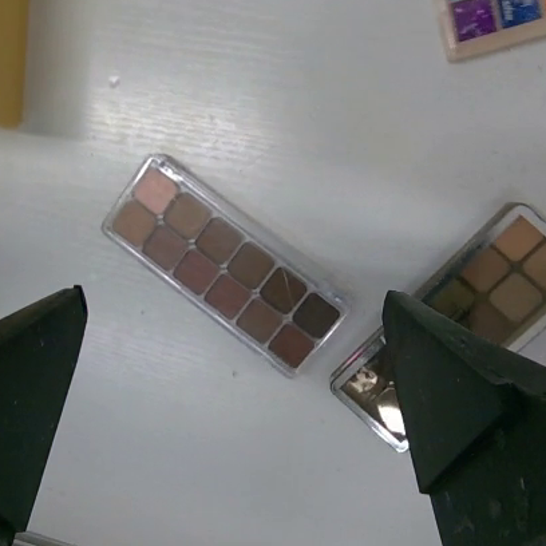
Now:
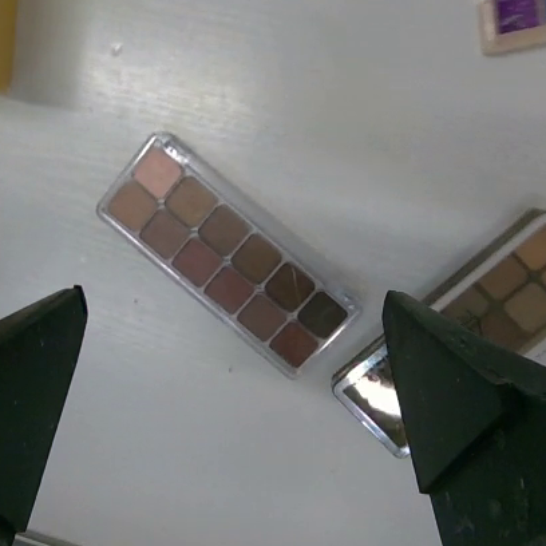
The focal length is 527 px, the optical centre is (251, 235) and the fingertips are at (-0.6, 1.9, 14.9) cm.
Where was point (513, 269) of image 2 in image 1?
[494, 261]
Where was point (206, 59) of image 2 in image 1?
[195, 85]
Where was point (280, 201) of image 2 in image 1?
[270, 210]
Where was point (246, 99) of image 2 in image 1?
[234, 119]
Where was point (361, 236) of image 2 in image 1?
[348, 238]
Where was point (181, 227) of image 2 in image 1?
[179, 240]
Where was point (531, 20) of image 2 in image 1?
[488, 27]
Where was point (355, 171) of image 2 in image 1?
[338, 178]
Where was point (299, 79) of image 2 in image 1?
[280, 97]
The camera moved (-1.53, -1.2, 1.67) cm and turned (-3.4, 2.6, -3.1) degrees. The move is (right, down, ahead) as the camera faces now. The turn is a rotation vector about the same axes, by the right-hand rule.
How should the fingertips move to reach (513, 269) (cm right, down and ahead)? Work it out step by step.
Match in image 1: (494, 261)
Lens distortion: small
Corrected for the turn = (494, 261) rotated by (3.4, -2.6, 3.1) degrees = (464, 242)
Shift in x = 464 - 513 = -49 px
Pixels from centre = 464 - 251 = 213 px
Depth = (focal length * move right - pixels from centre * move ahead) / shift = (527 * (-1.53) - 213 * 1.67) / (-49) = (-806.31 - 355.71) / (-49) = -1162.02 / (-49) = 23.7 cm
Right of the camera = (x - centre x) * depth / focal length = (513 - 251) * 23.7 / 527 = 11.8 cm
Down from the camera = (y - centre y) * depth / focal length = (269 - 235) * 23.7 / 527 = 1.5 cm
Offset = (right, down, depth) - fingertips = (11.8, 1.5, 23.7) - (-0.6, 1.9, 14.9) = (12.4, -0.4, 8.8) cm
Would closing now pinch that exact spot? no
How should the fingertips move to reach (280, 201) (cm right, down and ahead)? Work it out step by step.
Match in image 1: (270, 210)
Lens distortion: small
Corrected for the turn = (270, 210) rotated by (3.4, -2.6, 3.1) degrees = (248, 179)
Shift in x = 248 - 280 = -32 px
Pixels from centre = 248 - 251 = -3 px
Depth = (focal length * move right - pixels from centre * move ahead) / shift = (527 * (-1.53) - (-3) * 1.67) / (-32) = (-806.31 - (-5.01)) / (-32) = -801.3 / (-32) = 25.0 cm
Right of the camera = (x - centre x) * depth / focal length = (280 - 251) * 25.0 / 527 = 1.4 cm
Down from the camera = (y - centre y) * depth / focal length = (201 - 235) * 25.0 / 527 = -1.6 cm
Offset = (right, down, depth) - fingertips = (1.4, -1.6, 25.0) - (-0.6, 1.9, 14.9) = (2.0, -3.5, 10.1) cm
Would closing now pinch that exact spot? no
